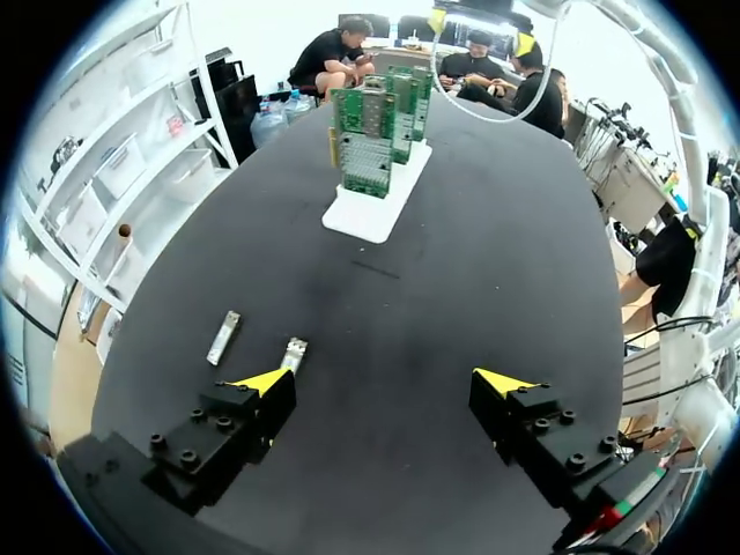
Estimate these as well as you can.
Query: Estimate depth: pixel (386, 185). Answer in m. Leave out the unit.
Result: 0.238
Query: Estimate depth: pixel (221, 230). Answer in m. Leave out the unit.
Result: 0.270
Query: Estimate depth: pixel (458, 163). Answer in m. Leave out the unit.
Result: 0.356
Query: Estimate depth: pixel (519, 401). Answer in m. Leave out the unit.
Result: 0.062
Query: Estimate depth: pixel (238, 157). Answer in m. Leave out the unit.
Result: 1.356
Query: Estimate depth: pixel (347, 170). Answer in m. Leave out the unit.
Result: 0.236
